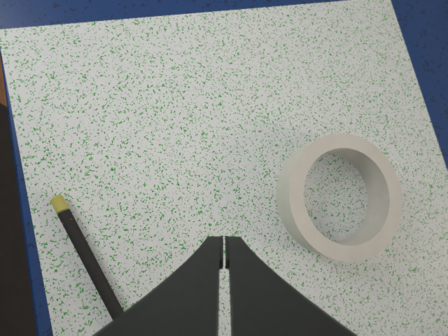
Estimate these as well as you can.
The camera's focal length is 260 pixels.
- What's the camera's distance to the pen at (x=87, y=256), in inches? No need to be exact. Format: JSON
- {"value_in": 7}
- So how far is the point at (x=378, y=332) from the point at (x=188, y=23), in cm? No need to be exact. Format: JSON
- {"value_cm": 31}
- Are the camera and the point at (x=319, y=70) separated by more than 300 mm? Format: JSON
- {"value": false}
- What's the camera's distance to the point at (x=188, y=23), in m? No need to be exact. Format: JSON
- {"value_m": 0.22}
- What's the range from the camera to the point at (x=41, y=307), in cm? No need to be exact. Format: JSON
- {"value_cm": 17}
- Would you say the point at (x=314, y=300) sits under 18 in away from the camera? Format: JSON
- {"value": true}
